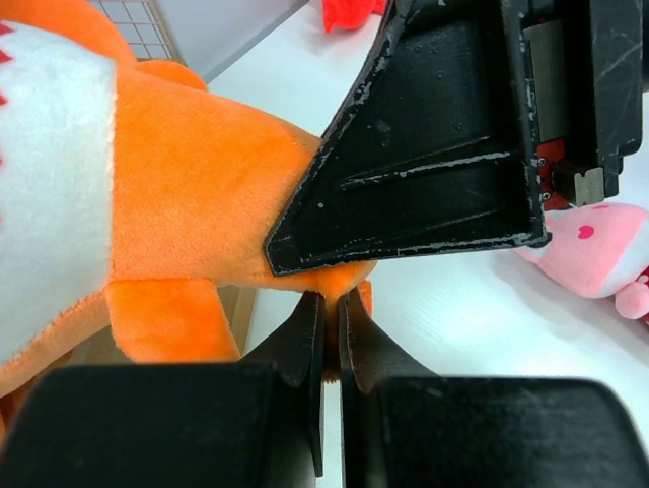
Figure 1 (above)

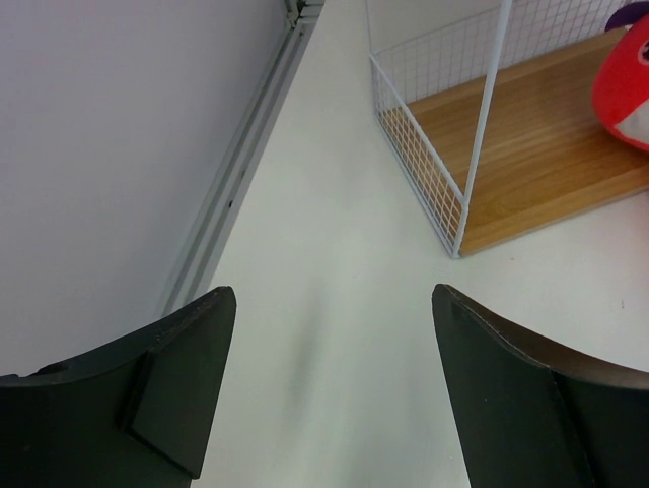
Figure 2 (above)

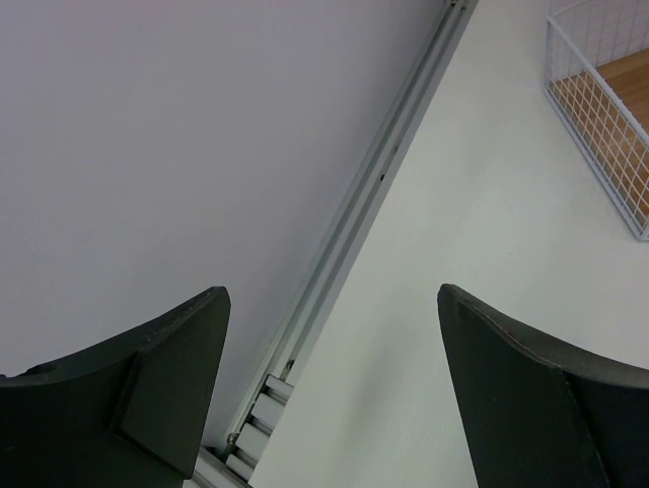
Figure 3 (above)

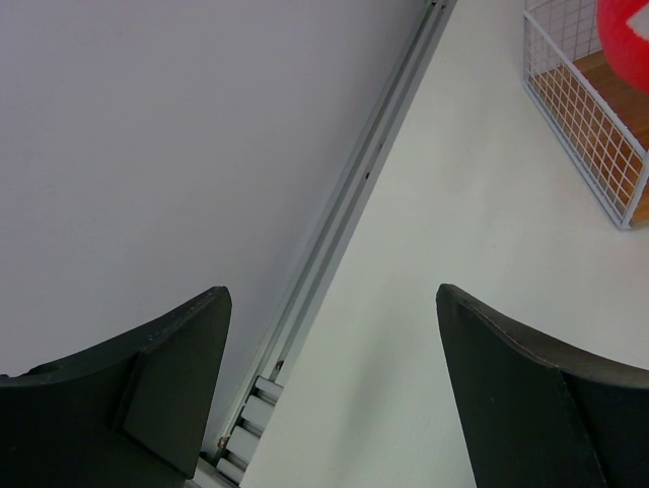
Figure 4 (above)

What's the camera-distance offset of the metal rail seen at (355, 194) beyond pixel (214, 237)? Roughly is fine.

11 centimeters

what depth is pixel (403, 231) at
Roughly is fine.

39 centimeters

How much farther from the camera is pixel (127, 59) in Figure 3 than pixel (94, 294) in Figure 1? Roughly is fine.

13 centimeters

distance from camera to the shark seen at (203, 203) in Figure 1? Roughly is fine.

12 centimeters

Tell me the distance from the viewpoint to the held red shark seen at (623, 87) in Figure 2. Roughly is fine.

31 centimeters

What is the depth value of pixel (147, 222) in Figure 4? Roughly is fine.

29 centimeters

